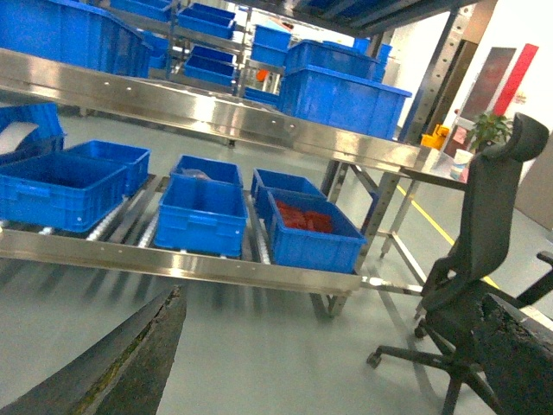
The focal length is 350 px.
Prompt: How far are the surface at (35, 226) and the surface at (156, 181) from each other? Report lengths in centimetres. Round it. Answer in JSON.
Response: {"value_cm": 73}

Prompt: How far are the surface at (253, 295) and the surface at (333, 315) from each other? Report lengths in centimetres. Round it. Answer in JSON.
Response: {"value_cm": 41}

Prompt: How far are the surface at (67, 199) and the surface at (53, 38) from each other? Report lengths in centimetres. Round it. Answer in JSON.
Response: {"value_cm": 52}

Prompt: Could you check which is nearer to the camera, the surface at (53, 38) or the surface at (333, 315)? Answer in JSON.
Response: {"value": "surface at (53, 38)"}

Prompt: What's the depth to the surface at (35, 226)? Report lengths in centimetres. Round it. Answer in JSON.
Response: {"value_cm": 123}

